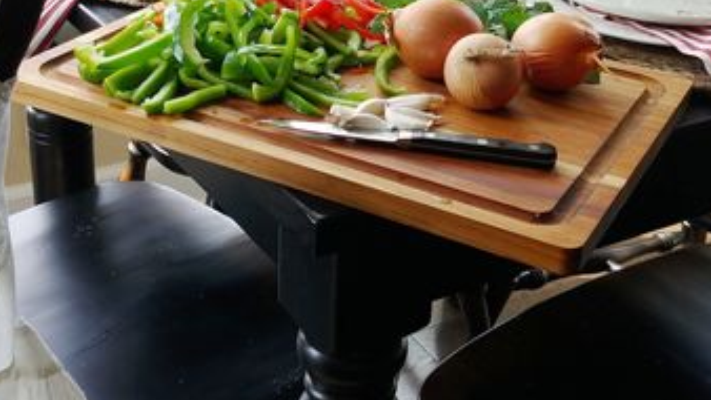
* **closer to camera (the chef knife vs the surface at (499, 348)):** the chef knife
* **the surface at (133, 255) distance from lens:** 1.93 m
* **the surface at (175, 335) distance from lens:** 1.79 m
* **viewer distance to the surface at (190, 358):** 1.76 m
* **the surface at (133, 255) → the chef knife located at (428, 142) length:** 0.60 m
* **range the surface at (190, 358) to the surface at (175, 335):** 0.04 m
